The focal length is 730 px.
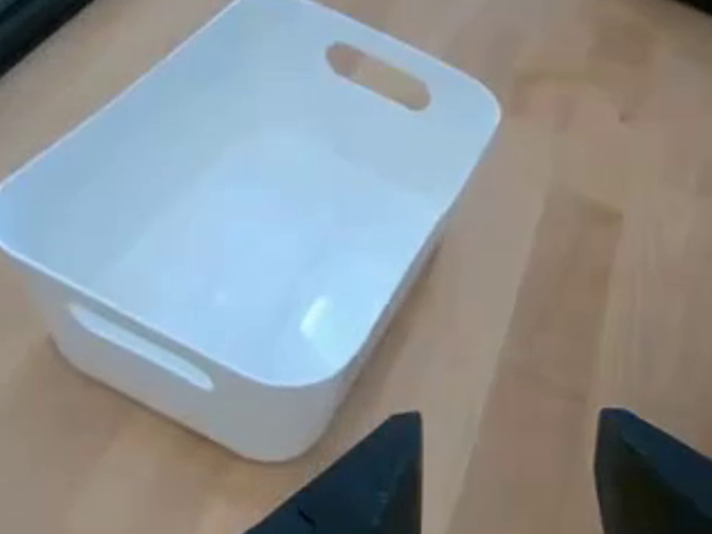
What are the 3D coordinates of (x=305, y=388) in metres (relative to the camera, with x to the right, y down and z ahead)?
(-0.017, 0.043, 0.256)

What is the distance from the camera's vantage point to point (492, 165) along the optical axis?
44.4 cm

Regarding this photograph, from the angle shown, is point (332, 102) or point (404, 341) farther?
point (332, 102)

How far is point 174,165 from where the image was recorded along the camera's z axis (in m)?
0.37

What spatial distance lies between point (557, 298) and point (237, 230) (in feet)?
0.56

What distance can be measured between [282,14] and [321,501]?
339 mm

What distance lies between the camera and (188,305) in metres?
0.35

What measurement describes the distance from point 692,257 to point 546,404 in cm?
15.3

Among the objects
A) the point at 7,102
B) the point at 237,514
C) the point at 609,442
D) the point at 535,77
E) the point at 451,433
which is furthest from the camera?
the point at 535,77

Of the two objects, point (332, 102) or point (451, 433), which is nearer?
point (451, 433)

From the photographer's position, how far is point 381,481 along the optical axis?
79mm

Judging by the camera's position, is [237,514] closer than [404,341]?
Yes

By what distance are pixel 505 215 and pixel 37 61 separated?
277 millimetres

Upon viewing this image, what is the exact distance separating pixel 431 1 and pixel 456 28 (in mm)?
32

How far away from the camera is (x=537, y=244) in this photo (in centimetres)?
40.9

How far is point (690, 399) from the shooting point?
0.35 m

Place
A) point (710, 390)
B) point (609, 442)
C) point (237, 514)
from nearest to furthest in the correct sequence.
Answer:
1. point (609, 442)
2. point (237, 514)
3. point (710, 390)

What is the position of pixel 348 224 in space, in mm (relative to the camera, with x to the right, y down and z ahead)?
(-3, -22, 396)

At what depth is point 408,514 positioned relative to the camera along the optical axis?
0.08 m

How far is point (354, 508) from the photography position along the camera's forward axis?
0.07 metres

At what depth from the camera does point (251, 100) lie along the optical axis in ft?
1.34

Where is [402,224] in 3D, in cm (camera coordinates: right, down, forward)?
(2.6, -2.3, 40.0)

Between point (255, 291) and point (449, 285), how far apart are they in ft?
0.33
